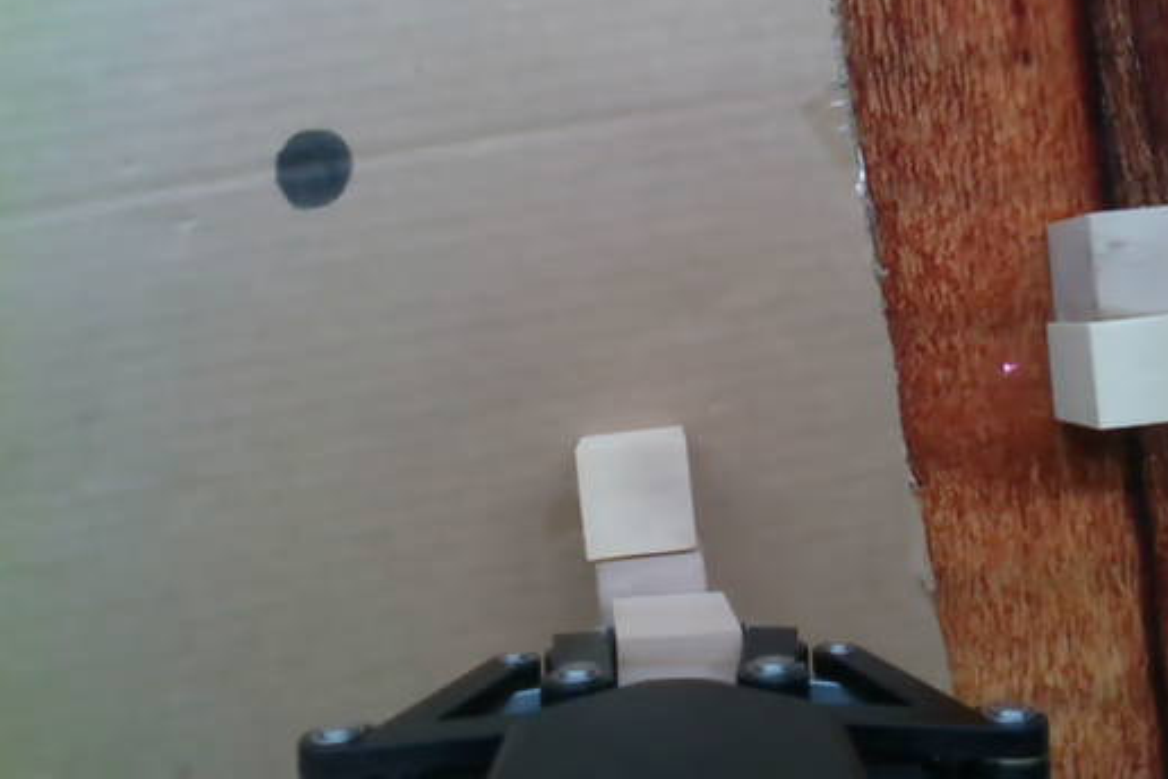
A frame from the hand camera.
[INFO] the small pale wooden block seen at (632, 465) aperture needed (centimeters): 2.9
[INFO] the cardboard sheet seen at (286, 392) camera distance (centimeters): 29.6
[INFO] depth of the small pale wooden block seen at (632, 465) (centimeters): 27.0
